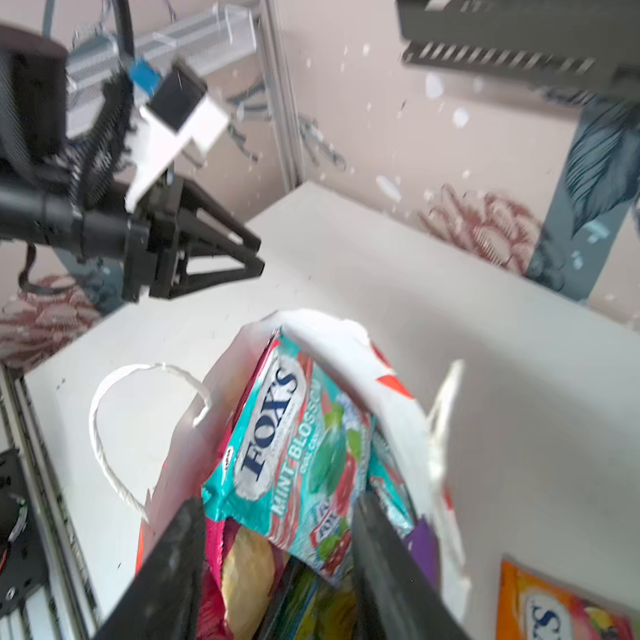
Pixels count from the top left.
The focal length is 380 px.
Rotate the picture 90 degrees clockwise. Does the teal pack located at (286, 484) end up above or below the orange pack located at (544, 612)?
above
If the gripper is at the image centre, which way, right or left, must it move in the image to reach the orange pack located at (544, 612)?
right
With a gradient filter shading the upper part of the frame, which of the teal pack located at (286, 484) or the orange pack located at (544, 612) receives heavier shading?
the teal pack
